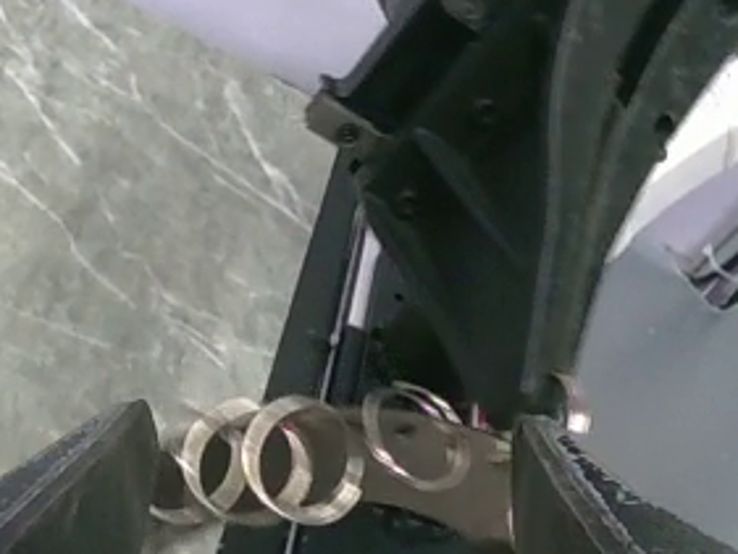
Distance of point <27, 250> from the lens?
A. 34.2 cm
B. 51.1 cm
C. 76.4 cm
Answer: B.
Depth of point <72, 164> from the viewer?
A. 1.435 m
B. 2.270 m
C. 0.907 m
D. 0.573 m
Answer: D.
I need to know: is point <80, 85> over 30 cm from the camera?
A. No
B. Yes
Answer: B.
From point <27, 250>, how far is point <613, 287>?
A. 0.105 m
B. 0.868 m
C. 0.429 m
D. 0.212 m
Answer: C.
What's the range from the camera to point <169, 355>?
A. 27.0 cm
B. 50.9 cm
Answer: B.
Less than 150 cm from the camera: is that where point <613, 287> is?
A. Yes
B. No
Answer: A.
